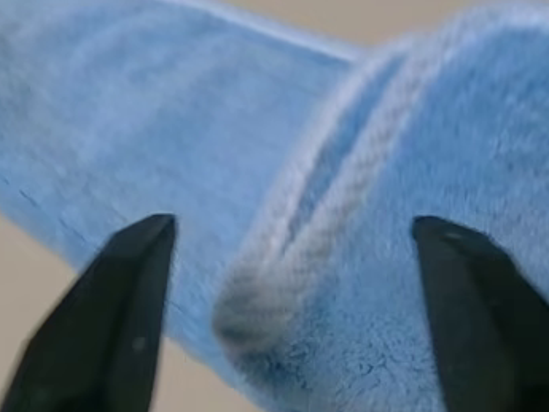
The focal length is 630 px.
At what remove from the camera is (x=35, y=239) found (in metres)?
0.215

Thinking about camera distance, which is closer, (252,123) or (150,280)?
(150,280)

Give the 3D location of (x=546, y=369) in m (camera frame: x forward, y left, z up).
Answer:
(0.084, -0.035, -0.021)

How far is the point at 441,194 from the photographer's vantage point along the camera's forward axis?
7.06 inches

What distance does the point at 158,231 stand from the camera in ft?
0.371

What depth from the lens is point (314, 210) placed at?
180 millimetres

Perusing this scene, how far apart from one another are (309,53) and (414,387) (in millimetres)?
124

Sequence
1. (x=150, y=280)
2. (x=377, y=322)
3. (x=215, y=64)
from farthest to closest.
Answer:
(x=215, y=64) > (x=377, y=322) > (x=150, y=280)

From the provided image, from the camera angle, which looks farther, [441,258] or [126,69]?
[126,69]

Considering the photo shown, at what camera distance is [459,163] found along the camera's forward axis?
182mm

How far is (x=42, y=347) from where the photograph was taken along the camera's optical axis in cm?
8.3

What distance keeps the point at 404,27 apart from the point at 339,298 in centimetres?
11.5

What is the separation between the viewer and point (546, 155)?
180mm

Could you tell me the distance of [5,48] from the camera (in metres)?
0.274

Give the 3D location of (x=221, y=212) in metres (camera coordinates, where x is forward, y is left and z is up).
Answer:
(0.191, 0.016, -0.002)

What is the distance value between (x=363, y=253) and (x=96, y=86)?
133mm

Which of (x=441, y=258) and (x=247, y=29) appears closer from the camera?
(x=441, y=258)

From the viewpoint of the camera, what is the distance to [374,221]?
0.579ft

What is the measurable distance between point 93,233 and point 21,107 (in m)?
0.082

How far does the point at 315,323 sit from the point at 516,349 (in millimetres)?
81

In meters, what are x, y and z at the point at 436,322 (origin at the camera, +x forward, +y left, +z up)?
(0.115, -0.029, -0.021)

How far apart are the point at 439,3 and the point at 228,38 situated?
0.264 feet

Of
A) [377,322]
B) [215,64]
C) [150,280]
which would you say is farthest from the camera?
[215,64]
